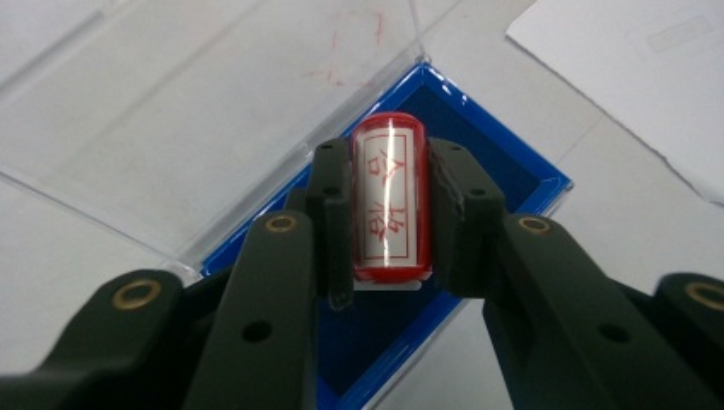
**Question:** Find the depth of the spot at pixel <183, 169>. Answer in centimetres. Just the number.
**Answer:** 17.5

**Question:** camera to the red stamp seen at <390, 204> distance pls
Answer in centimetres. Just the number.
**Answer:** 10.3

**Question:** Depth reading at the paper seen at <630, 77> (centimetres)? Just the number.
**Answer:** 17.6

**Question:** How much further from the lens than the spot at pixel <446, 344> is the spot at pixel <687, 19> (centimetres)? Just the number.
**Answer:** 2.9

